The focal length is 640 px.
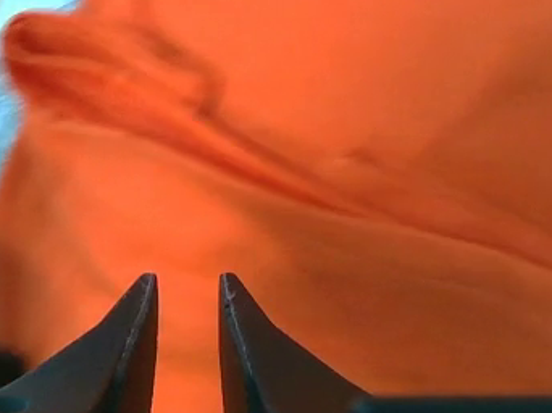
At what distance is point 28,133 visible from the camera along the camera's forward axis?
0.838 ft

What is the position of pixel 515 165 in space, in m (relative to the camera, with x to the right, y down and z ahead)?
(0.065, -0.011, 0.182)

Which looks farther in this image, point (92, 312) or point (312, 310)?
point (92, 312)

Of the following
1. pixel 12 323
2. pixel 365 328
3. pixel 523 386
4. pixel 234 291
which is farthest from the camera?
pixel 12 323

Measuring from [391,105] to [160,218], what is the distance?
9.2 centimetres

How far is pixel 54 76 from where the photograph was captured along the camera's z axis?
0.25m

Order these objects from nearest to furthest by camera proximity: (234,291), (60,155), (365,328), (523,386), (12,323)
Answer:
(234,291) → (523,386) → (365,328) → (60,155) → (12,323)

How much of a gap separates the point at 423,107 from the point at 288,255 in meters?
0.06

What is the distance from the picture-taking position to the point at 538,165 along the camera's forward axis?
0.589ft

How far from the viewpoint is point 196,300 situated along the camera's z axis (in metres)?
0.23

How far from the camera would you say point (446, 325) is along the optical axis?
19.3cm

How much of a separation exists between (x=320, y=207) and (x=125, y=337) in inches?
4.52

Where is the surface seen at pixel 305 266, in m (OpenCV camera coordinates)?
(0.009, 0.020, 0.211)

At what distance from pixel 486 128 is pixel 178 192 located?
105 mm

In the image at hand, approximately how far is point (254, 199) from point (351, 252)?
0.04 meters

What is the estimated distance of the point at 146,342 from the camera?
0.409ft

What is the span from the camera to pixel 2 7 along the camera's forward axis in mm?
279

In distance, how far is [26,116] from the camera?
0.25 meters

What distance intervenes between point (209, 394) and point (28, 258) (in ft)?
0.34

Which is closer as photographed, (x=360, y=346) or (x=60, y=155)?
(x=360, y=346)

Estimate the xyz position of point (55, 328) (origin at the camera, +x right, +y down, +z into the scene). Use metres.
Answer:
(-0.094, 0.052, 0.262)

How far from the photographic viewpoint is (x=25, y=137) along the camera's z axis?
256 mm

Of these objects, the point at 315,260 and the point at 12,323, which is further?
the point at 12,323
